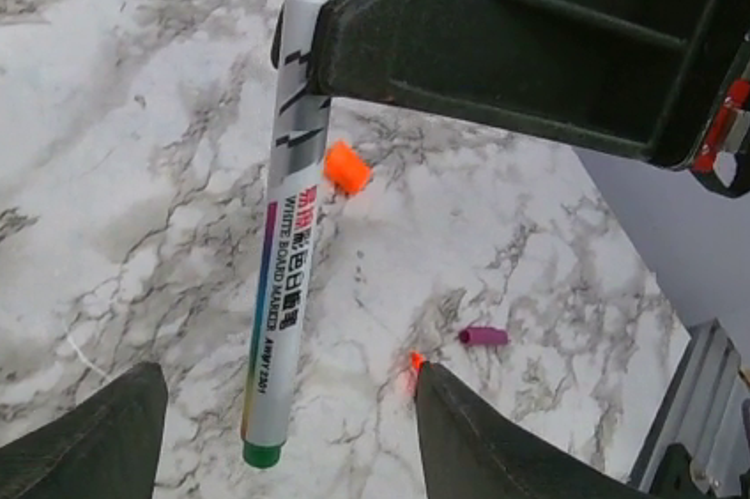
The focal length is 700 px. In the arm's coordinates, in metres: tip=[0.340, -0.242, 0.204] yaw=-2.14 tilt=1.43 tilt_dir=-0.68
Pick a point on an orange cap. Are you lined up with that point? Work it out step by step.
Orange cap: pixel (345, 168)
Spot straight below the gripper: (290, 379)
Error right in the image ≈ 0.148 m
Error up in the image ≈ 0.241 m
Image right, in the arm's axes = (cos(yaw), sin(yaw)) = (cos(-2.14), sin(-2.14)) = (-0.539, -0.842)
Image up, in the arm's axes = (-sin(yaw), cos(yaw)) = (0.842, -0.539)
Move = error right × image right + error up × image up = 0.148 × (-0.539, -0.842) + 0.241 × (0.842, -0.539) = (0.123, -0.255) m
Target = tip + move = (0.340, -0.242) + (0.123, -0.255) = (0.463, -0.497) m
Length of the move = √(0.123² + (-0.255)²) = 0.283 m
Lined up (within 0.02 m)? 0.283 ≥ 0.02, so no
